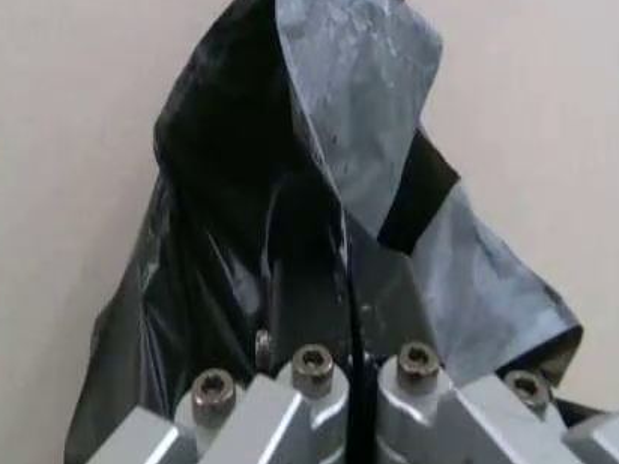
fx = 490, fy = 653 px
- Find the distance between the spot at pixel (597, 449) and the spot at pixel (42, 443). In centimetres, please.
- 26.2 centimeters
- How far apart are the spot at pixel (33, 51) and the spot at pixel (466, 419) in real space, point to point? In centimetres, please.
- 22.7 centimeters
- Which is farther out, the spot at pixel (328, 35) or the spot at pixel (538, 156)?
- the spot at pixel (538, 156)
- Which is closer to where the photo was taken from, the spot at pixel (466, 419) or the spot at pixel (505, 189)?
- the spot at pixel (466, 419)
